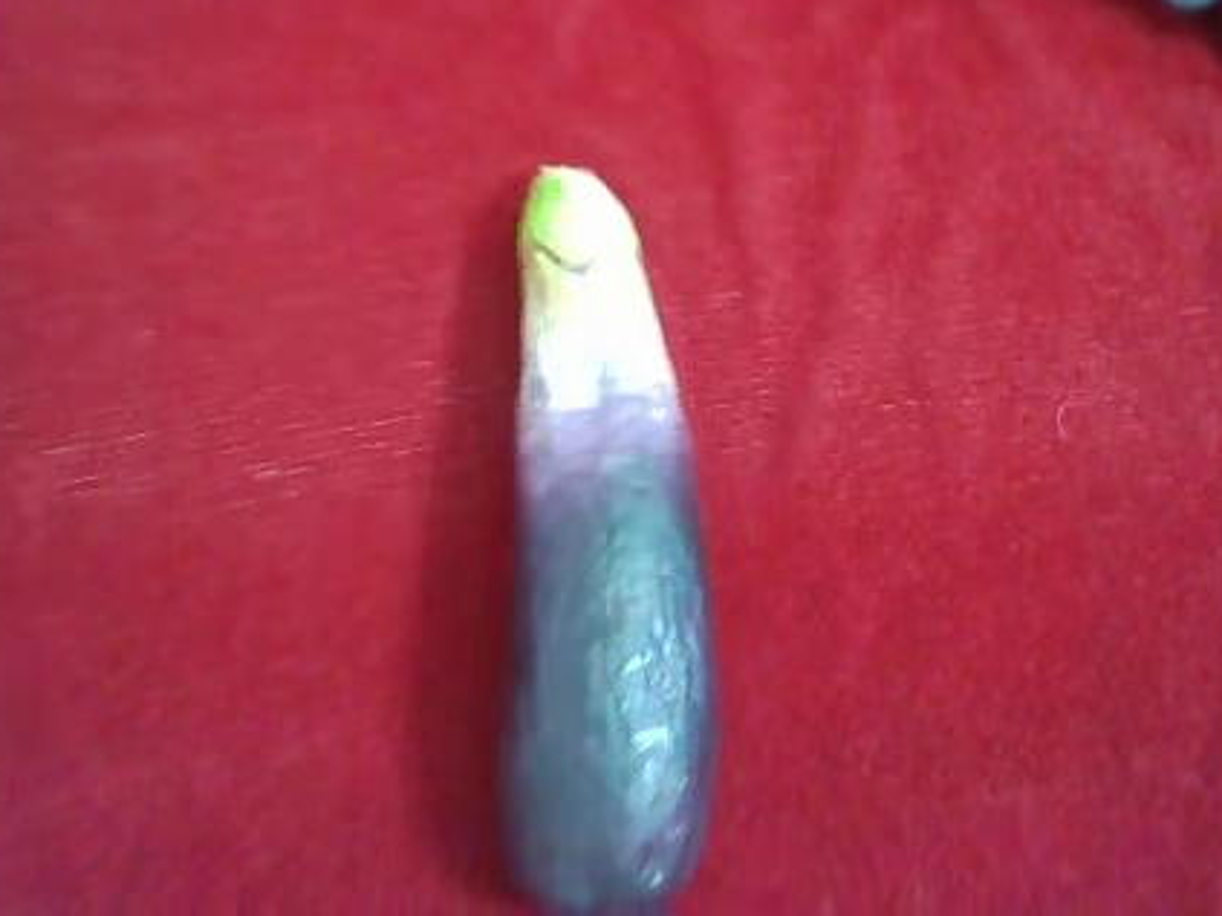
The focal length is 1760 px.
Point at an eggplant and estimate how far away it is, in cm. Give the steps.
Location: (611, 749)
Opposite edges: (519, 538), (704, 543)
Span in pixels = sqrt((704 - 519)**2 + (543 - 538)**2) = 185 px
Real span ~ 3.7 cm
Distance from the camera = focal length * real span / span in pixels = 1760 * 3.7 / 185 = 35.2 cm
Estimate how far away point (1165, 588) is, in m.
0.394
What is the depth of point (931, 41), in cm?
42.4
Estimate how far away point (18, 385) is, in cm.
38.2
